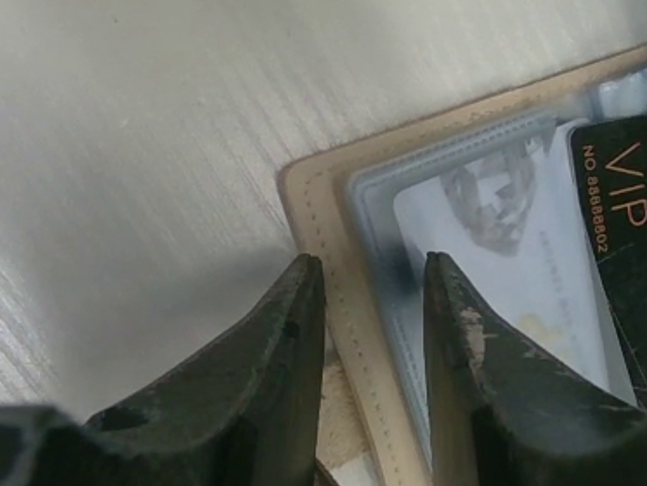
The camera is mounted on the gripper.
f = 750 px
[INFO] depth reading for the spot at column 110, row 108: 14 cm
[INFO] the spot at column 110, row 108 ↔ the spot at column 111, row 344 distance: 4 cm
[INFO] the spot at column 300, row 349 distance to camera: 10 cm
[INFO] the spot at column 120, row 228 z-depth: 14 cm
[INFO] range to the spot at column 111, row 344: 15 cm
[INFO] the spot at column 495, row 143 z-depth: 16 cm
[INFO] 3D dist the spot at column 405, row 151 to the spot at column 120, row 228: 6 cm
